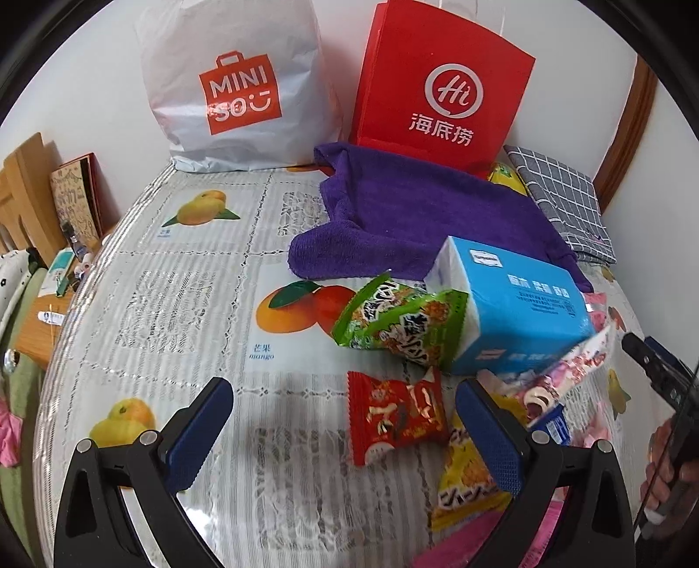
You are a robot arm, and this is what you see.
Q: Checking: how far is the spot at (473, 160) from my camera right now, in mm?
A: 337
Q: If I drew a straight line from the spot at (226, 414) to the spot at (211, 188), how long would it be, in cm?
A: 27.8
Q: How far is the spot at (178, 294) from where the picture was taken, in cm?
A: 18.4
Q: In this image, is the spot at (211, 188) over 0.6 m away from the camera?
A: No
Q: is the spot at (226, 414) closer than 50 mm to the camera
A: No
